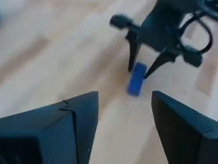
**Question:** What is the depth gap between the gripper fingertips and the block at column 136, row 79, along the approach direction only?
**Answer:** around 0.235 metres

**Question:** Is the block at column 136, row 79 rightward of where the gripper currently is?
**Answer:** yes

